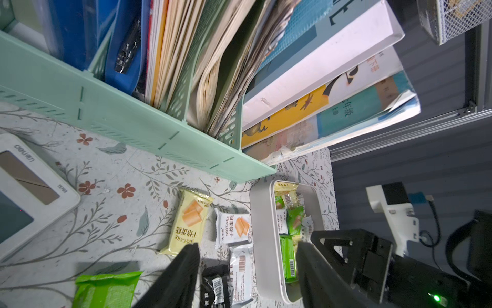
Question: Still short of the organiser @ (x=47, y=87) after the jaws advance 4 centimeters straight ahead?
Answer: Yes

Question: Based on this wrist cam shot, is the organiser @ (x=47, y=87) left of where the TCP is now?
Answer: Yes

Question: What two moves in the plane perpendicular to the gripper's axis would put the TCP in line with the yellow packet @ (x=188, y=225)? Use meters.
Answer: 0.075 meters left, then 0.095 meters down

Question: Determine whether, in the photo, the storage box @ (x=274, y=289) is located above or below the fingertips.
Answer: Below

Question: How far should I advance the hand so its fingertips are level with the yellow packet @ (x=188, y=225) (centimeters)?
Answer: 10.2 centimeters

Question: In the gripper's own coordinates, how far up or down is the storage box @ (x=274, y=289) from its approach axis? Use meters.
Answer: 0.215 meters down

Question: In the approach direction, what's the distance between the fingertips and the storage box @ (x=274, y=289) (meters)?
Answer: 0.091 meters

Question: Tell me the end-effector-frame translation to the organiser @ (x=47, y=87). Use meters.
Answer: 0.162 meters left, then 0.070 meters up, then 0.086 meters forward

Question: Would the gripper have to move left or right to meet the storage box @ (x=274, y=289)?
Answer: Right

